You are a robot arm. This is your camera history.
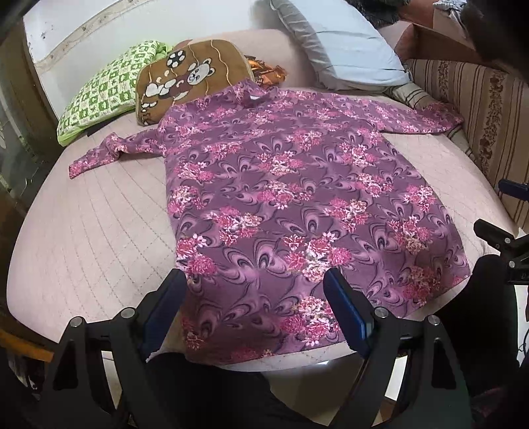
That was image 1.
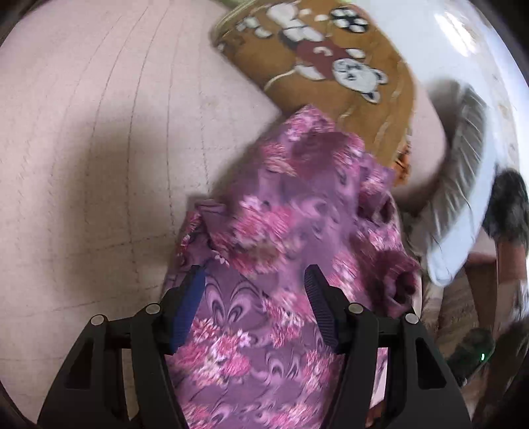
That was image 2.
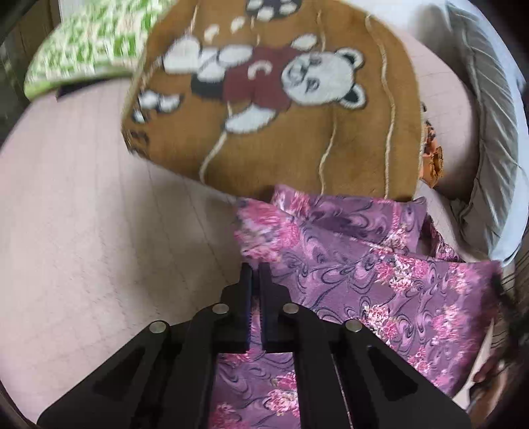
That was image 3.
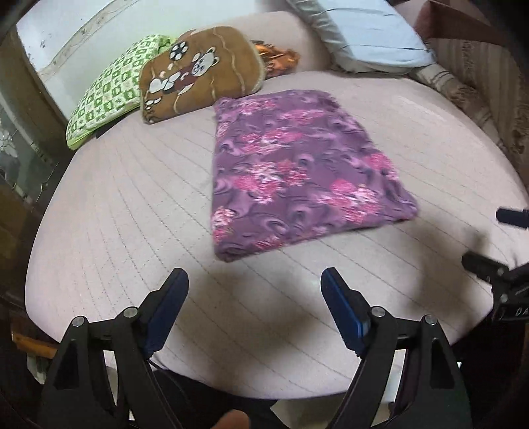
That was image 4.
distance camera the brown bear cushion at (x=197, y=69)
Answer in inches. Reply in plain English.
The brown bear cushion at (x=197, y=69) sits about 16.2 in away.
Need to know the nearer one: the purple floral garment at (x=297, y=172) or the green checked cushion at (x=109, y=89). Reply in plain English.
The purple floral garment is closer to the camera.
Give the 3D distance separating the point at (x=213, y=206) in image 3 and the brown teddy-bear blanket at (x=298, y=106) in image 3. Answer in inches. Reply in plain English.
That's roughly 5.1 in.
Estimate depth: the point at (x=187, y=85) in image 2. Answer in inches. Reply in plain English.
Approximately 7.0 in.
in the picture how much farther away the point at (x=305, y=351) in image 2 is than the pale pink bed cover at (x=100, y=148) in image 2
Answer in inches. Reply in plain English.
I'd say 2.3 in.
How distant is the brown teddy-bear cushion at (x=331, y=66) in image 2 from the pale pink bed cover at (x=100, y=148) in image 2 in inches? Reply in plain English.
~12.7 in
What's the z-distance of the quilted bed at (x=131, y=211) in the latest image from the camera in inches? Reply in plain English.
About 9.8 in.
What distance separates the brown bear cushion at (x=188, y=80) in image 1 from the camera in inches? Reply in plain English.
Roughly 19.1 in.
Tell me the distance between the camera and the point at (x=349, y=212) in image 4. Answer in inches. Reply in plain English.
6.8 in or so.
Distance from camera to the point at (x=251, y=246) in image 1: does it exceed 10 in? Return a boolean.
false
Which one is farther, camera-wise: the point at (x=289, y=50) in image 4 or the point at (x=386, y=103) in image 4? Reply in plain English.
I'd go with the point at (x=289, y=50) in image 4.
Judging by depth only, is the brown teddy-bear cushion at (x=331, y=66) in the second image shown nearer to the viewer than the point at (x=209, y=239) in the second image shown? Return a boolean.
false
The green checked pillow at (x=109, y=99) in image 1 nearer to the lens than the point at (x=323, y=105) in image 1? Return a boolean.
false
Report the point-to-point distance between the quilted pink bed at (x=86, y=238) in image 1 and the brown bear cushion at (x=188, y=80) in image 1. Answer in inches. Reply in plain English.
My estimate is 20.1 in.
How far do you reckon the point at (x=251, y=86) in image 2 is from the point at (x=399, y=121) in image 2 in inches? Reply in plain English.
It comes to 10.3 in.
